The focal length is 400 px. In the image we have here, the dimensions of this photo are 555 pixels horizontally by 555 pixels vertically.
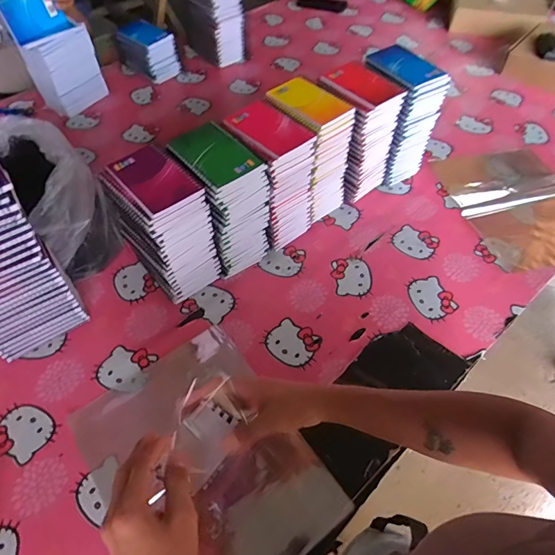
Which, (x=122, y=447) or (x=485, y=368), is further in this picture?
(x=485, y=368)

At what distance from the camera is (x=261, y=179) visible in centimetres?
59.5

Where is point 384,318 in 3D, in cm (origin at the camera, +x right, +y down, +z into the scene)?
(18.1, 7.0, 67.7)

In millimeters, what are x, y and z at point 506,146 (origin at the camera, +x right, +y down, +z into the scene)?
(590, -337, 1034)

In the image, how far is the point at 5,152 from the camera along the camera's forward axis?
792 mm

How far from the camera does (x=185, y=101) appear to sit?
1.058m

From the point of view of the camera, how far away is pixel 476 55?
4.094ft

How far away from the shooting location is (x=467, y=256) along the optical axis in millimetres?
767

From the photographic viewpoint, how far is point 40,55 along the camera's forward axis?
35.20 inches

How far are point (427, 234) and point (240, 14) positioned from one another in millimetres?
803

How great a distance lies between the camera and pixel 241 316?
2.215 ft

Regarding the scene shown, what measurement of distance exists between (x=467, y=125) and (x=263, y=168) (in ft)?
2.293

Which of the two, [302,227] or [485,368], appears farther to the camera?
[485,368]

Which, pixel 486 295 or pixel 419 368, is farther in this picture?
pixel 486 295

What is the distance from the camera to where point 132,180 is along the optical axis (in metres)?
0.551

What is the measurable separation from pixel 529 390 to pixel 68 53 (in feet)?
6.589

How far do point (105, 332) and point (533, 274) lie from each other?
0.767 m

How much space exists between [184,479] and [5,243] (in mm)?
364

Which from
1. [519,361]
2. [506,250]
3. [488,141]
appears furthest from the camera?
[519,361]

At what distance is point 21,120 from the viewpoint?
2.523 feet

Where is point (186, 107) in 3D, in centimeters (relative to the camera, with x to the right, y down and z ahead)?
(-23.7, -44.5, 104.9)

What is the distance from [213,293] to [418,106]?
1.629 ft

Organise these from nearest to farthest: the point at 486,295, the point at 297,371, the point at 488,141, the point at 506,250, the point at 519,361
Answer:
the point at 297,371, the point at 486,295, the point at 506,250, the point at 488,141, the point at 519,361
